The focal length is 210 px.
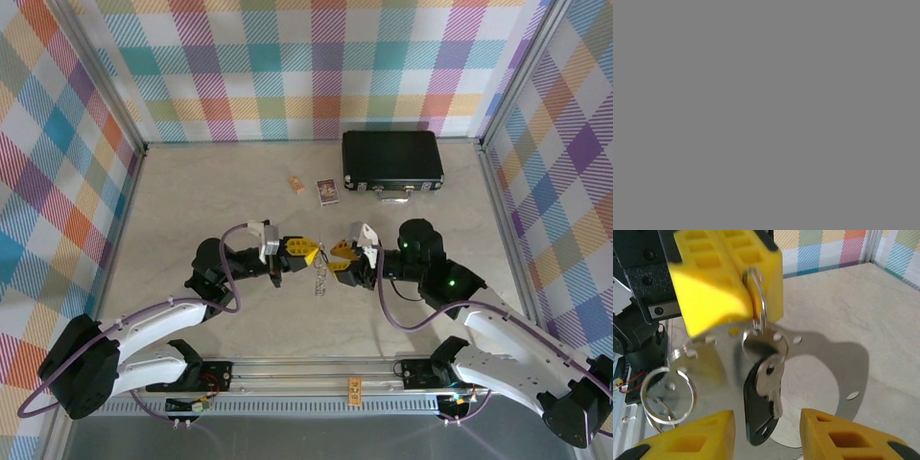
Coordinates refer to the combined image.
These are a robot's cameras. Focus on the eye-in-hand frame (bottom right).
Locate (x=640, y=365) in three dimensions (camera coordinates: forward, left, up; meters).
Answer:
(0.421, 0.252, -0.042)

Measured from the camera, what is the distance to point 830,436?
2.78 inches

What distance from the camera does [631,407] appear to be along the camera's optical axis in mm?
391

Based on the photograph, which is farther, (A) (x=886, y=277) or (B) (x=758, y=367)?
(A) (x=886, y=277)

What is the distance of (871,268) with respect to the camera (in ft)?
2.47

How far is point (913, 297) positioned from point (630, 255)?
701 mm

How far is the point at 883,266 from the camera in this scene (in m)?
0.78

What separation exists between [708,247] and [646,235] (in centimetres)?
4.8

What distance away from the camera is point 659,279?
0.13 m

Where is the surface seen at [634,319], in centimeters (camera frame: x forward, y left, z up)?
(35.9, 22.5, 4.3)

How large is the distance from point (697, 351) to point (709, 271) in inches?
1.24

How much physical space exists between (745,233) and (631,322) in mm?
334

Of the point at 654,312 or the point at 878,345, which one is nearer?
the point at 654,312

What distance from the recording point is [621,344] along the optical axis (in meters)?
0.36

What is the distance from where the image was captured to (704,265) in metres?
0.09

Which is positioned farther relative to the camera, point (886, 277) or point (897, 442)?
point (886, 277)

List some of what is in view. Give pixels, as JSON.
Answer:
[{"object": "keyring", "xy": [763, 304]}]

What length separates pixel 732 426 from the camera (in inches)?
3.54
